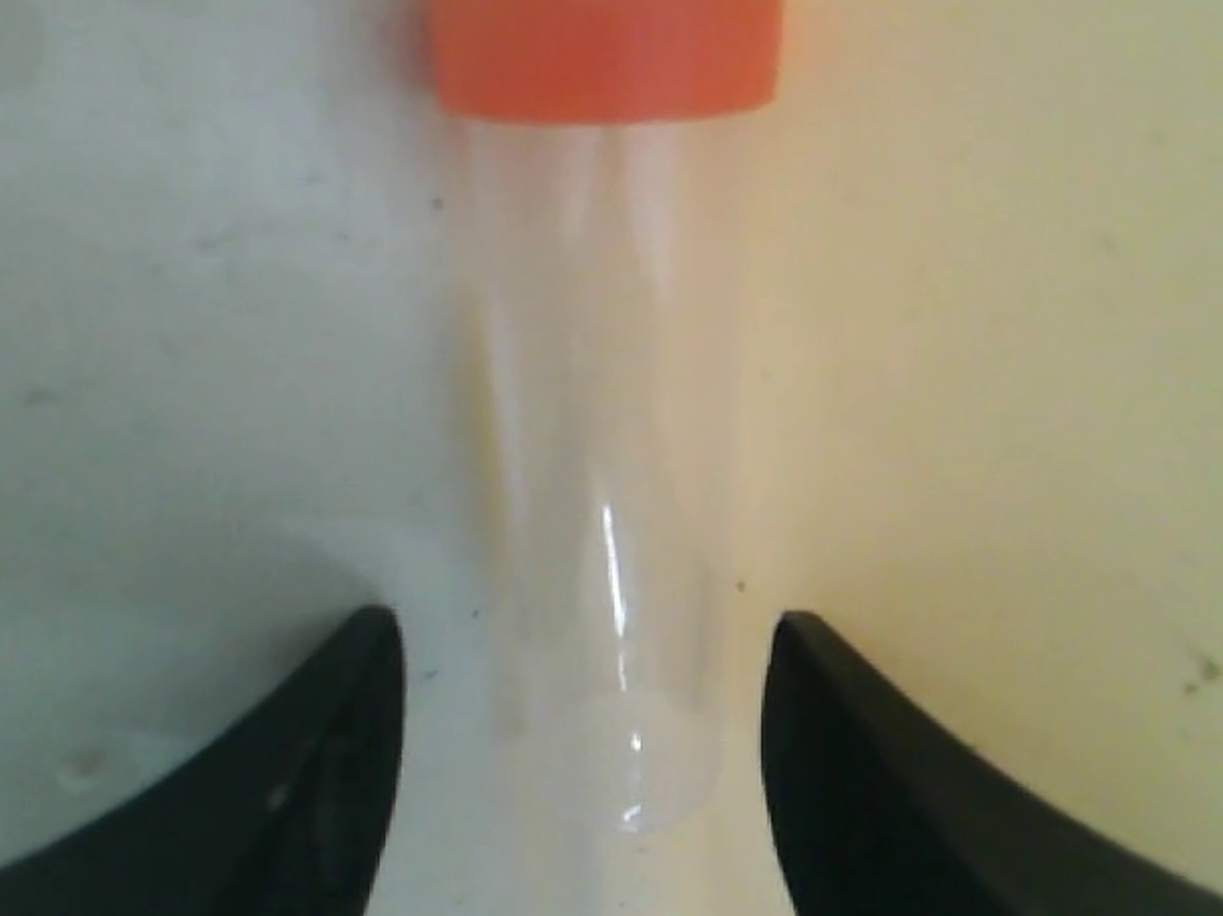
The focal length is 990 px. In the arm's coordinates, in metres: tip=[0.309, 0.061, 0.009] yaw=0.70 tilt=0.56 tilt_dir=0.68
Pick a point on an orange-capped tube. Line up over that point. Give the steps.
Orange-capped tube: pixel (601, 481)
Going straight down, the gripper lands at: (548, 638)
Gap right in the image ≈ 0.007 m
Gap up in the image ≈ 0.022 m
Image right, in the arm's axes = (cos(yaw), sin(yaw)) = (cos(0.70), sin(0.70)) = (0.765, 0.644)
Image up, in the arm's axes = (-sin(yaw), cos(yaw)) = (-0.644, 0.765)
Move = gap right × image right + gap up × image up = 0.007 × (0.765, 0.644) + 0.022 × (-0.644, 0.765) = (-0.009, 0.021) m
Target = tip + move = (0.309, 0.061) + (-0.009, 0.021) = (0.300, 0.082) m
Distance to move = √((-0.009)² + 0.021²) = 0.023 m
Lined up to begin with (within 0.02 m)? 0.023 ≥ 0.02, so no
